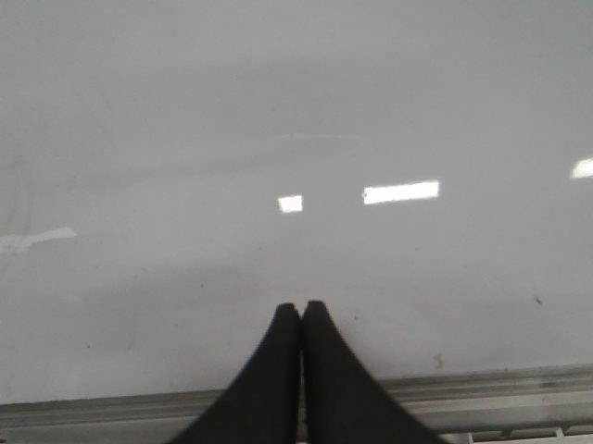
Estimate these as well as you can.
[request] Judge whether the board at [277, 111] lies more than 10 inches away from the camera.
[reply] no
[request] How far does the surface at [237, 197] lie from the point of view of this shot (inches)?
[reply] 6.4
[request] Could you estimate how far the surface at [295, 320] is from the camera (inches)?
[reply] 4.0
